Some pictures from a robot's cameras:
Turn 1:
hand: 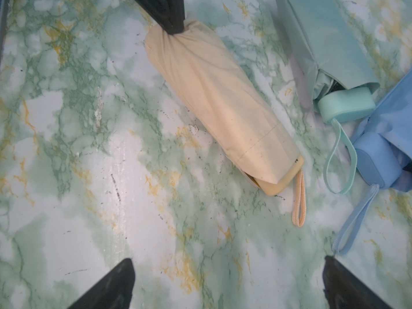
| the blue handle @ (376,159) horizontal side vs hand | Right. |
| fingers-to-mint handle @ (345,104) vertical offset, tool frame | Up 46 mm. |
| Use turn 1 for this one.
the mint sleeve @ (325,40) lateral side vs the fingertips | Right. |
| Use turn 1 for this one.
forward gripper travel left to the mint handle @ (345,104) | 135 mm. |
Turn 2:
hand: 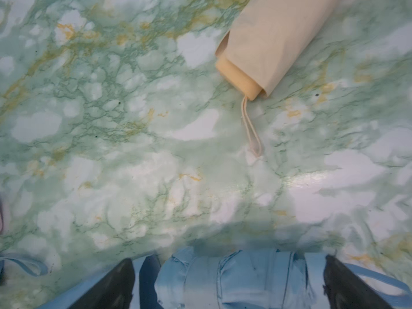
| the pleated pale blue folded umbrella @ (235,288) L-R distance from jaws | Right 9 mm. |
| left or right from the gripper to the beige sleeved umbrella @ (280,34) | Right. |
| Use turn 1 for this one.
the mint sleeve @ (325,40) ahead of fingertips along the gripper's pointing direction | 163 mm. |
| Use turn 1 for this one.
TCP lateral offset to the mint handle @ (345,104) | Right 120 mm. |
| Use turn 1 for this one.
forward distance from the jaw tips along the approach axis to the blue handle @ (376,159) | 105 mm. |
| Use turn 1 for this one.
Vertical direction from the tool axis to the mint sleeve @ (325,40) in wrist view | Up. |
